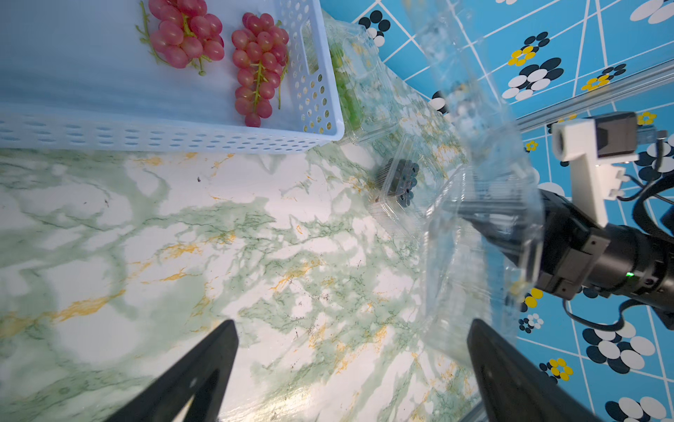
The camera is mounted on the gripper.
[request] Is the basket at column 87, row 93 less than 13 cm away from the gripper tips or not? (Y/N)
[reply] N.
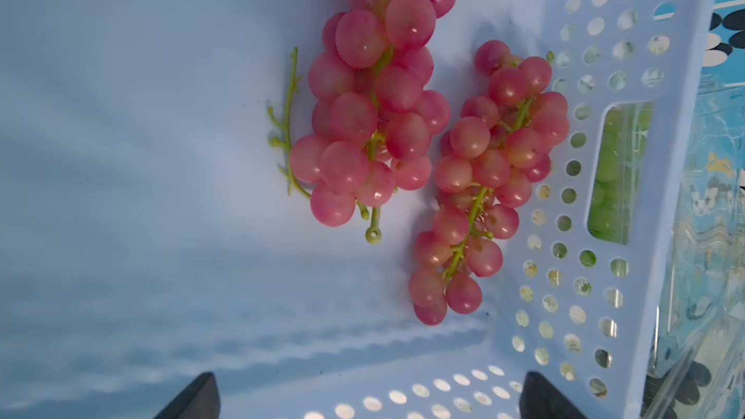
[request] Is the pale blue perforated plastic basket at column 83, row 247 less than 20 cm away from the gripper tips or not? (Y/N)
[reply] Y.
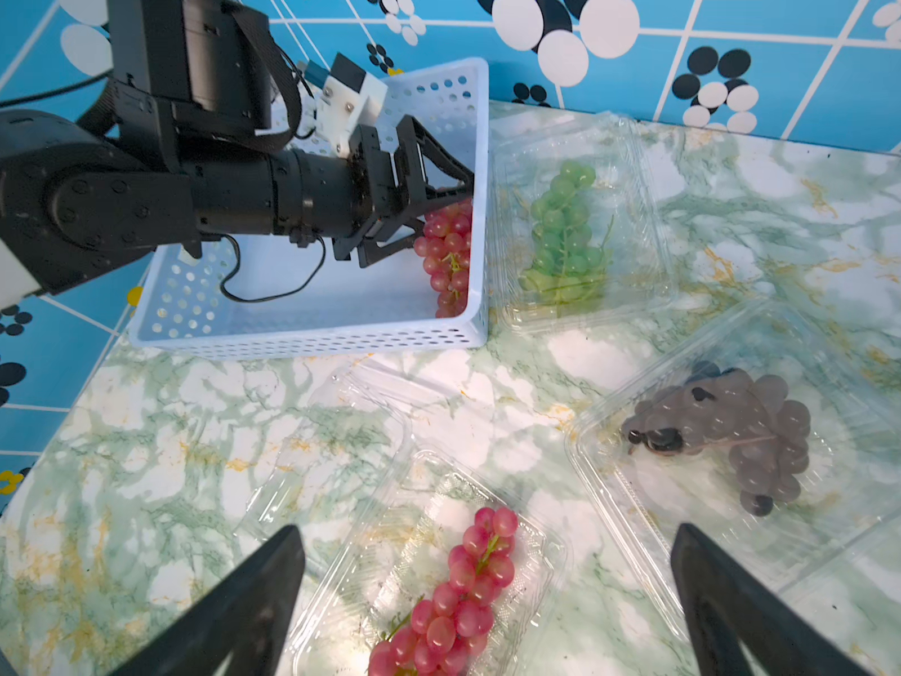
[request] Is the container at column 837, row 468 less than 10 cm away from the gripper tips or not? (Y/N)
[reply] N.
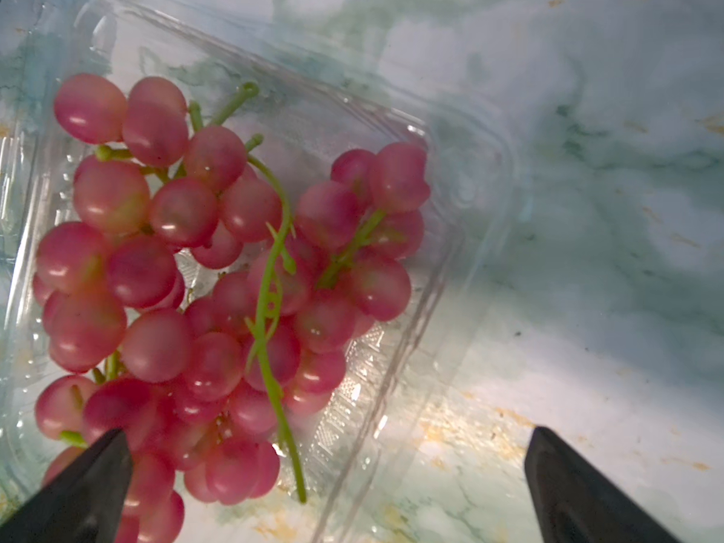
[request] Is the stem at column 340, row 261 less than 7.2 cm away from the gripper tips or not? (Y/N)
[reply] Y.
